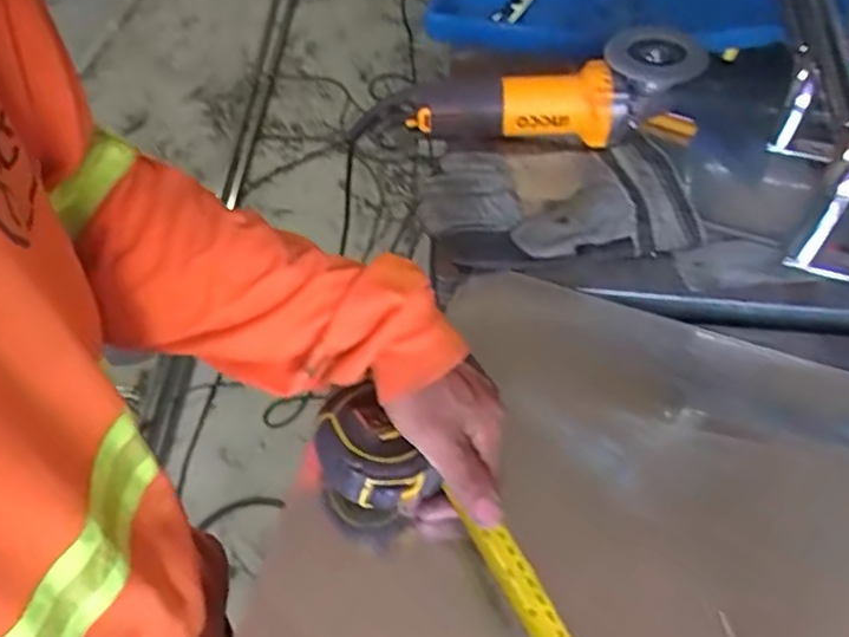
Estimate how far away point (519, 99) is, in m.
0.661
